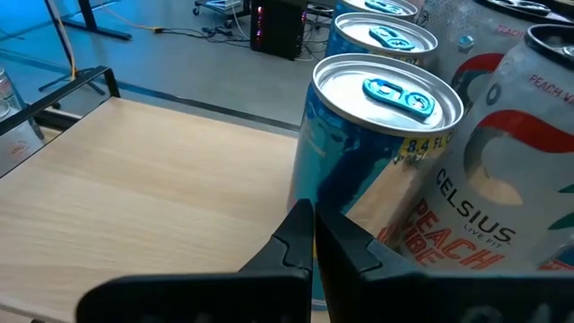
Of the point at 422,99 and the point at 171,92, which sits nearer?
the point at 422,99

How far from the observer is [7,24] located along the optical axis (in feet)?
7.82

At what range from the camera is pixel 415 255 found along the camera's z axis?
139 mm

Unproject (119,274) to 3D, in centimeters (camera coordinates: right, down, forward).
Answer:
(-10.4, 6.7, 17.2)

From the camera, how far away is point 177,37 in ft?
9.12

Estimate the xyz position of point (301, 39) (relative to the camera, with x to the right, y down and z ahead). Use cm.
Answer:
(8.3, -112.7, 267.4)

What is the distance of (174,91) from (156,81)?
206 millimetres

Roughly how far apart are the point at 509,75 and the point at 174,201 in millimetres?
208

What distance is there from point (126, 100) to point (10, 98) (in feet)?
0.52

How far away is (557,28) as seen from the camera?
9.6 centimetres

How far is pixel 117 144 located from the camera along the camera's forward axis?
0.25 metres

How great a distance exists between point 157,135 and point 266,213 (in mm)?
130

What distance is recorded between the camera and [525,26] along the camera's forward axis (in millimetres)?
111

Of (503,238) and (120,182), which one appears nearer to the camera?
(503,238)

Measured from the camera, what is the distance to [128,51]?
2469 millimetres

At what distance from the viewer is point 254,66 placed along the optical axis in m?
2.53

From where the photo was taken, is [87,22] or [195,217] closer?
[195,217]

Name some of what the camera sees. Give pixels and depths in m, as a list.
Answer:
- white peach-labelled can (502, 170): 0.095 m
- shelf (134, 187): 0.220 m
- blue canned beverage (377, 147): 0.091 m
